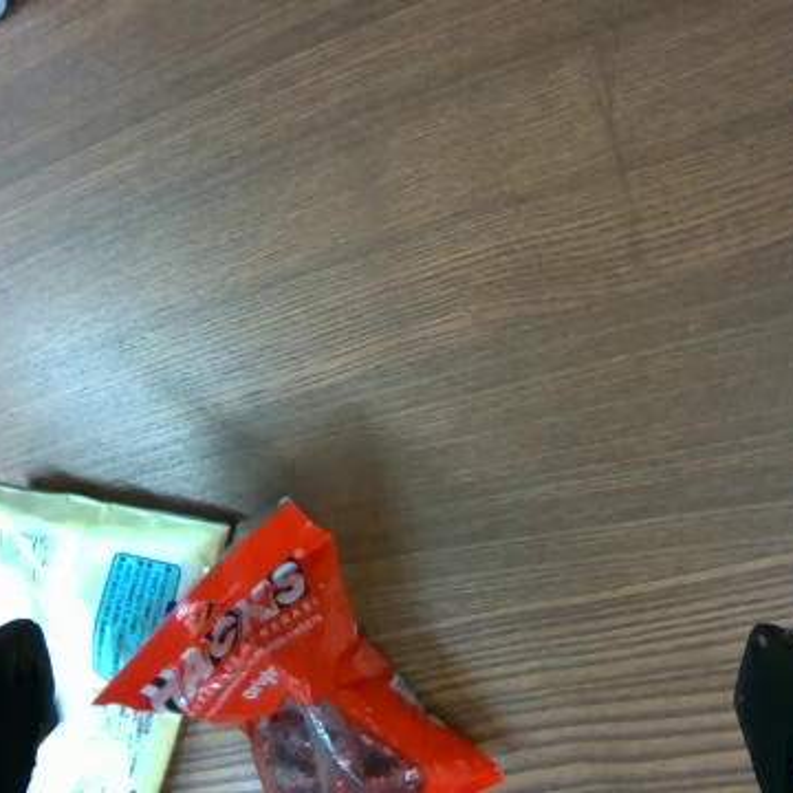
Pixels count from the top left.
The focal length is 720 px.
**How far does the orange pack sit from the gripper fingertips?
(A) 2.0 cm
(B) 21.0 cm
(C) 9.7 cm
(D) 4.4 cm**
(B) 21.0 cm

